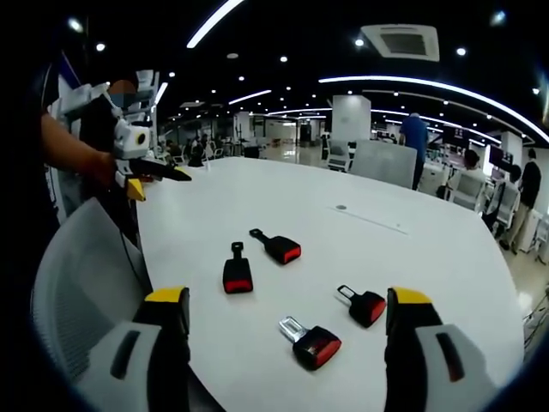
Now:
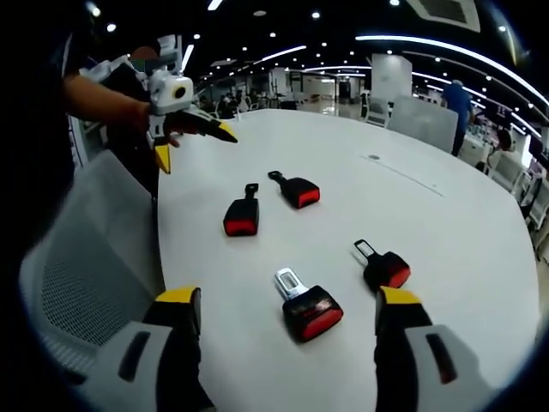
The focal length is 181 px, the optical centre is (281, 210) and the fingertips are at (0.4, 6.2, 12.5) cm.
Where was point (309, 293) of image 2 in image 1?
[311, 333]
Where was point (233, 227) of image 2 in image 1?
[232, 286]
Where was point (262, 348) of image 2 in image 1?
[281, 381]
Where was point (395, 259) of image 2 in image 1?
[372, 296]
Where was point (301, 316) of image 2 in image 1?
[310, 350]
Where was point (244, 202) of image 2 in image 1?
[236, 263]
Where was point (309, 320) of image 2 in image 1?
[317, 352]
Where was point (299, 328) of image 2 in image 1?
[310, 360]
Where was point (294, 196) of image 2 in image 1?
[279, 254]
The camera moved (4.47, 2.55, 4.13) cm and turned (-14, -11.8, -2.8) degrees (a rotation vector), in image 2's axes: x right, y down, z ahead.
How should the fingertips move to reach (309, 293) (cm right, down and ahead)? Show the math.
Match in image 1: (311, 333)
Lens distortion: too large to triangulate
Depth by eye ≈ 16.1 cm
Right of the camera ≈ 2.7 cm
Down from the camera ≈ 8.1 cm
From the fingertips = (right, down, depth) − fingertips = (2.7, 8.1, 16.1) − (0.4, 6.2, 12.5) = (2.3, 1.9, 3.6) cm
If I closed now, would that point be between the fingertips? no
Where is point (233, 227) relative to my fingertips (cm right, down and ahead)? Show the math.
Match in image 1: (232, 286)
Lens distortion: too large to triangulate
Depth by eye ≈ 25.8 cm
Right of the camera = (x − centre x) × depth / focal length = (233 − 281) × 25.8 / 181 = -6.8 cm
Down from the camera = (y − centre y) × depth / focal length = (227 − 210) × 25.8 / 181 = 2.4 cm
From the fingertips = (right, down, depth) − fingertips = (-6.8, 2.4, 25.8) − (0.4, 6.2, 12.5) = (-7.2, -3.8, 13.3) cm
If I closed now, would that point be between the fingertips? no
